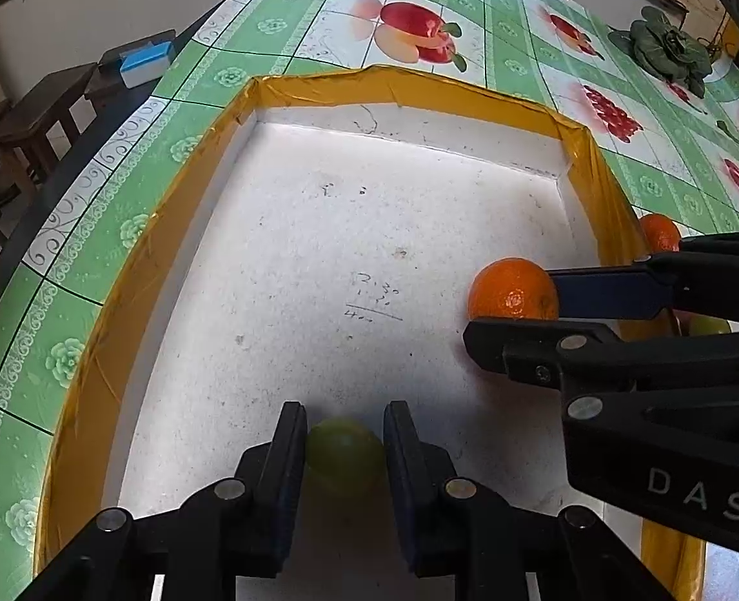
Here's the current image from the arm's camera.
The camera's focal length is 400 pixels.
Who's farther from the camera here, point column 91, row 147 or the small green fruit at column 345, row 463? -> Point column 91, row 147.
is point column 267, row 141 nearer to camera compared to point column 208, row 468 -> No.
How do point column 195, row 74 and point column 280, row 248 compare, which is closer to the camera? -> Point column 280, row 248.
Depth estimate for point column 396, row 446, please. -> 9.4 centimeters.
Quick one: depth of point column 528, row 357? -> 10.2 centimeters.
